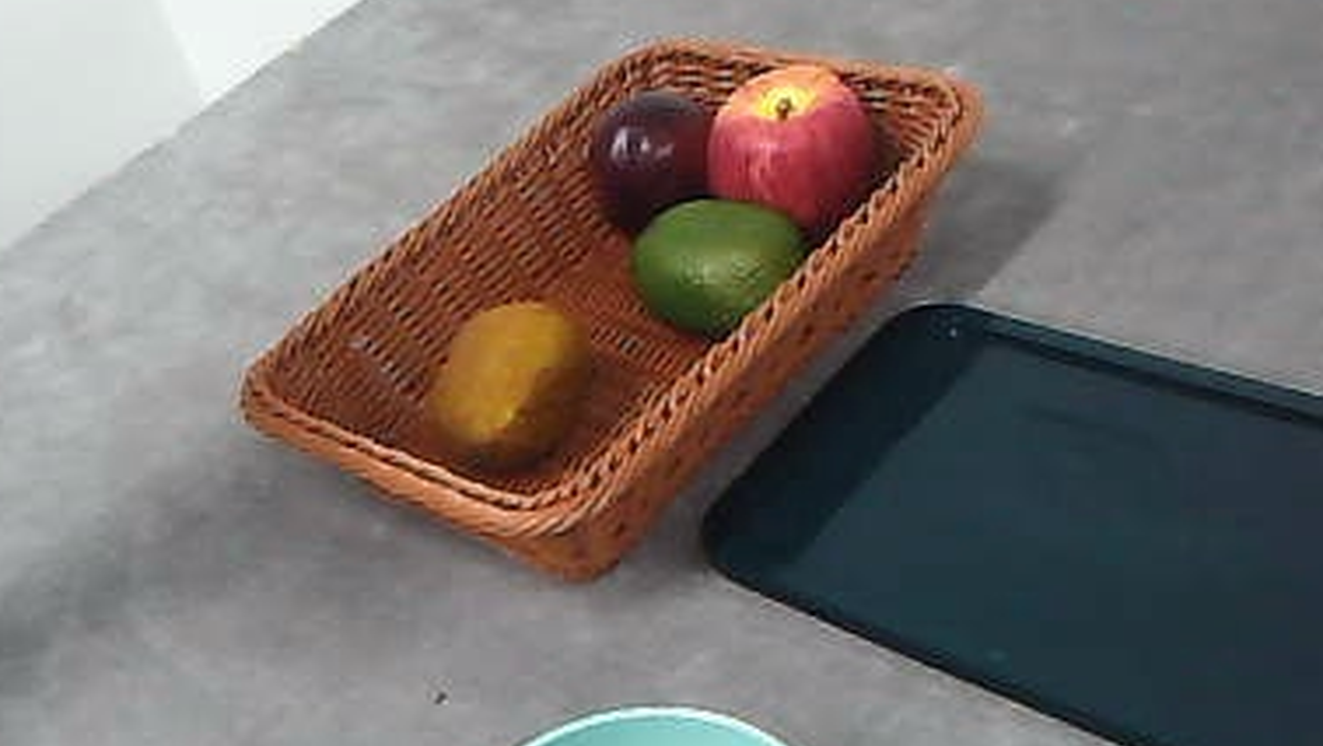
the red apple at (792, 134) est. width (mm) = 71
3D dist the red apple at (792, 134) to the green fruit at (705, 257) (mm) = 64
